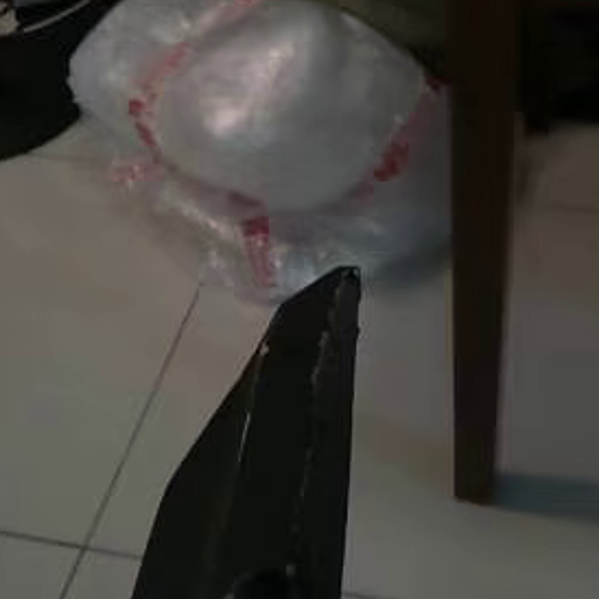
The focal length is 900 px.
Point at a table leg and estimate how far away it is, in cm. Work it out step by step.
Pixel: (492, 191)
Edge pixels: (454, 211), (511, 212)
Apparent size = √((511 - 454)² + (212 - 211)²) = 57 px
Actual size ≈ 4.1 cm
Distance = focal length · actual size / apparent size = 900 · 4.1 / 57 = 64.7 cm
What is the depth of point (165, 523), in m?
0.075
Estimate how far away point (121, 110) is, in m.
1.106
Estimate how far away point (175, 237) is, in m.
1.245
